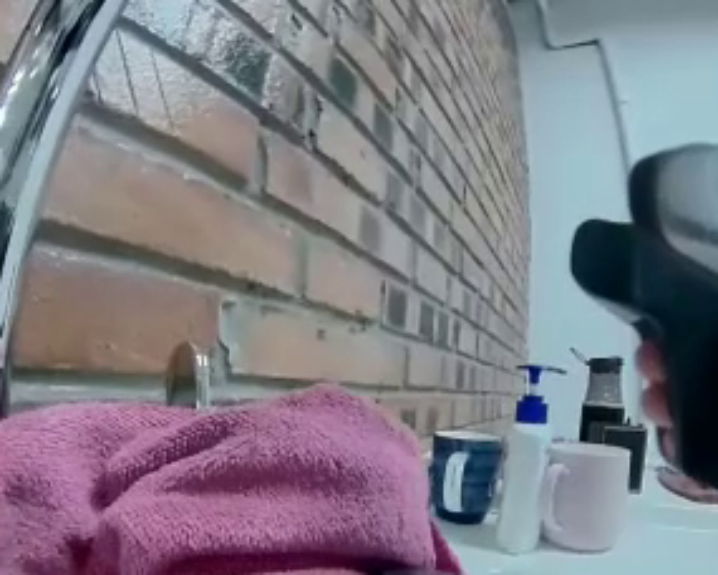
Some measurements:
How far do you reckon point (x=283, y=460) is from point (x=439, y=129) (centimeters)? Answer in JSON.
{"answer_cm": 58.3}
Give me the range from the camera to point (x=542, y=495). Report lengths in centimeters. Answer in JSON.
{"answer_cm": 28.1}
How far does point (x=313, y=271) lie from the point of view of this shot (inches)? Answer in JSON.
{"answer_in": 11.9}
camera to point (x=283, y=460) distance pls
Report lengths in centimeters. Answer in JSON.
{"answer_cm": 9.3}
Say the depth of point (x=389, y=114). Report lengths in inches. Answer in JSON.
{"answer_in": 17.2}
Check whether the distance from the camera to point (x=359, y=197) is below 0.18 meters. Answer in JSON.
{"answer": false}
